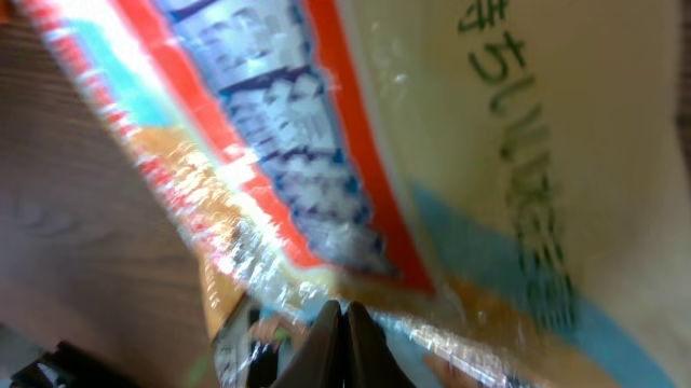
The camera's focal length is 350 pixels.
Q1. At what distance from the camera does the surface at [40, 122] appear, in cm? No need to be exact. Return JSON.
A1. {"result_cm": 16}

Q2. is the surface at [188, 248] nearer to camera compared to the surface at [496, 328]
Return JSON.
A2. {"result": false}

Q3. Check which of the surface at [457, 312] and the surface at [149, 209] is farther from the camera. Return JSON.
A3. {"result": "surface at [149, 209]"}

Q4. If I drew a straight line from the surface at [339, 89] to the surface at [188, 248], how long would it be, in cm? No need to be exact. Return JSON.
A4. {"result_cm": 12}

